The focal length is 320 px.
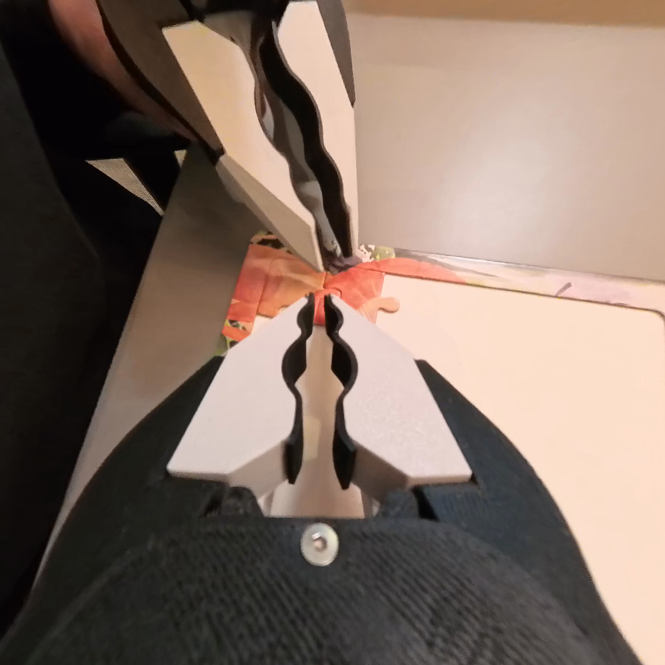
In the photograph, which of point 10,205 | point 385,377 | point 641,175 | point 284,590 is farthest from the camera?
point 641,175

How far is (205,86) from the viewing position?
110 millimetres

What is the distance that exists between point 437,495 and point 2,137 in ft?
0.75

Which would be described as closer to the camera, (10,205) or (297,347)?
(297,347)

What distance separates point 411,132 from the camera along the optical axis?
7.56 inches

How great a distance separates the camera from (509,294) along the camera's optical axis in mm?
158

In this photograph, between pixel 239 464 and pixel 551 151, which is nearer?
pixel 239 464

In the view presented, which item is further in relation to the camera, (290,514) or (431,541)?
(290,514)

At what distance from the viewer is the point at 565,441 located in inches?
5.42

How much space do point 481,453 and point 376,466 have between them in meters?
0.02

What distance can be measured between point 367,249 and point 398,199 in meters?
0.04

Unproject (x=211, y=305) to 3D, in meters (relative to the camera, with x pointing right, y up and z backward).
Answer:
(-0.068, 0.015, -0.172)

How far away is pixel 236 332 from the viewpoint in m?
0.17

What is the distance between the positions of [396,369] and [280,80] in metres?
0.13

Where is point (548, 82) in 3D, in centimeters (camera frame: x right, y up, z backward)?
(12.9, 15.0, -19.2)

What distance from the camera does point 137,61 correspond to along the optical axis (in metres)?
0.10

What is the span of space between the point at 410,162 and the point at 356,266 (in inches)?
2.92

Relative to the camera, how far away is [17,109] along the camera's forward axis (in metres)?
0.15

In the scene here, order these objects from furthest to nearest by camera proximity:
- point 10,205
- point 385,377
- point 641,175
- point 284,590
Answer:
point 641,175
point 10,205
point 385,377
point 284,590

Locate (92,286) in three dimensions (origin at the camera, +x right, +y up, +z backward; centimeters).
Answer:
(-12.8, 2.5, -16.3)

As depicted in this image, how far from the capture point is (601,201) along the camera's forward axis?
0.17 m

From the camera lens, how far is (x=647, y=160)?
171mm

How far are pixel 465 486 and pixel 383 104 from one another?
0.22 metres
